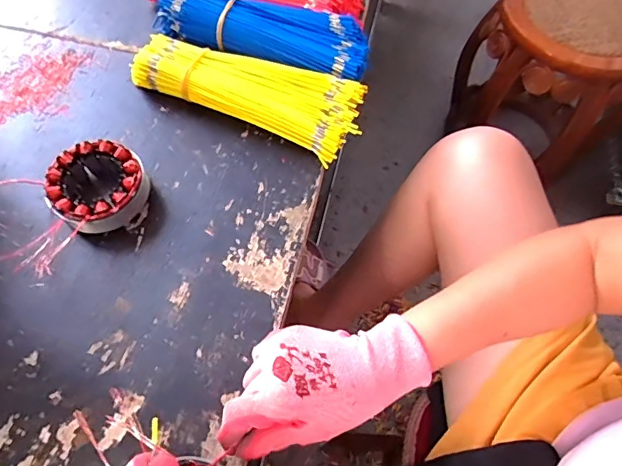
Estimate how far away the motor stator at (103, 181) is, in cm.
44.9
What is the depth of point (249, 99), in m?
0.489
